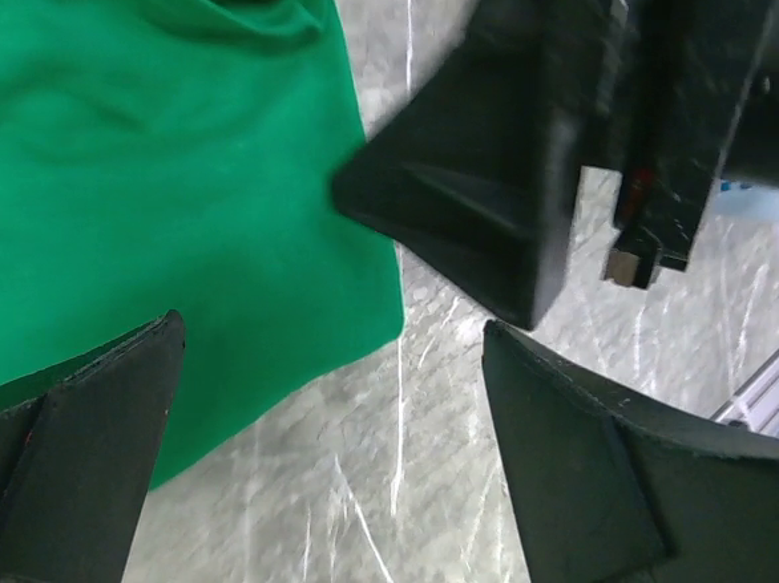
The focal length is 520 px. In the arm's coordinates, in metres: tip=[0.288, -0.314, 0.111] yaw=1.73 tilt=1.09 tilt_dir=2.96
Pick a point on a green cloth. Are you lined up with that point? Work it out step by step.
Green cloth: at (145, 117)
Spot straight below the gripper: (241, 327)
Error right in the picture ≈ -0.041 m
Error up in the picture ≈ 0.079 m
Picture right, in the arm's axes = (cos(yaw), sin(yaw)) = (cos(1.73), sin(1.73)) = (-0.159, 0.987)
Picture up, in the arm's axes = (-sin(yaw), cos(yaw)) = (-0.987, -0.159)
Move = error right * picture right + error up * picture up = -0.041 * (-0.159, 0.987) + 0.079 * (-0.987, -0.159) = (-0.071, -0.053) m
Goal = tip + move = (0.288, -0.314) + (-0.071, -0.053) = (0.217, -0.367) m
Length of the move = sqrt((-0.071)^2 + (-0.053)^2) = 0.089 m
Lined up (within 0.02 m)? 0.089 >= 0.02, so no
